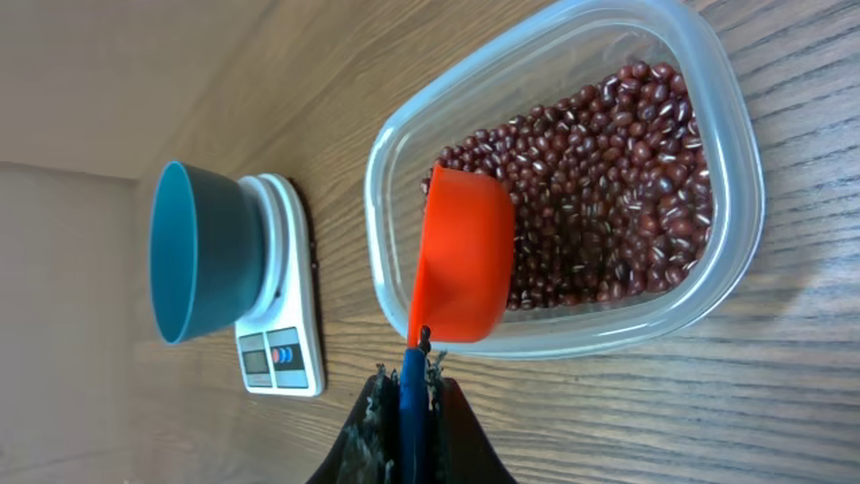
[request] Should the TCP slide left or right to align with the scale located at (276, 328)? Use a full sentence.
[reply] Relative to my fingers, the scale located at (276, 328) is on my left.
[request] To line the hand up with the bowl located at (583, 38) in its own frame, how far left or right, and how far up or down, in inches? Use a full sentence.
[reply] The sideways and vertical offset from the gripper's axis to the bowl located at (583, 38) is 2.2 inches right and 2.8 inches up.
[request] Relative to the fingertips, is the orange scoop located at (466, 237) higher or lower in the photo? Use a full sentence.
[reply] In the photo, the orange scoop located at (466, 237) appears higher than the fingertips.
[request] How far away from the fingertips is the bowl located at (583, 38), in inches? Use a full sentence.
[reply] The separation between the fingertips and the bowl located at (583, 38) measures 5.3 inches.
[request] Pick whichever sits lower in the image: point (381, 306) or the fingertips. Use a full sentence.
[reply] The fingertips are lower in the image.
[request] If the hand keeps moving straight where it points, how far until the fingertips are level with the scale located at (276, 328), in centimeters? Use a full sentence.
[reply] Looking down the gripper's axis, the fingertips are behind the scale located at (276, 328) by 27.0 centimeters.
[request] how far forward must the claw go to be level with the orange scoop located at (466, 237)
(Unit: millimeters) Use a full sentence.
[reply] The fingertips would come level with the orange scoop located at (466, 237) after a forward move of 57 millimeters.
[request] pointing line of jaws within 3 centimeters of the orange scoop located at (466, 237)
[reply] Yes
